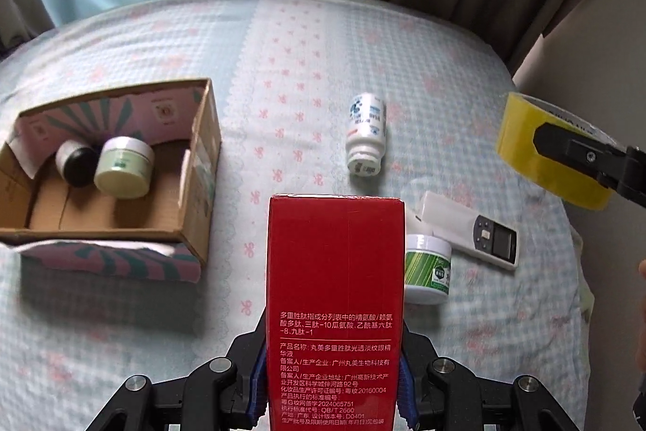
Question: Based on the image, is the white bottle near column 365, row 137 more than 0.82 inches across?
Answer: yes

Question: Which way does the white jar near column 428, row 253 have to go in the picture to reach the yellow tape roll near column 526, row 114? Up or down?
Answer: up

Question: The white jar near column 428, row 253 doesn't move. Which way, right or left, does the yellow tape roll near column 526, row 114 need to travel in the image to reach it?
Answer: left

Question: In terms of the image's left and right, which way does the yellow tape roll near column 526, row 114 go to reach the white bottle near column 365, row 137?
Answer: left

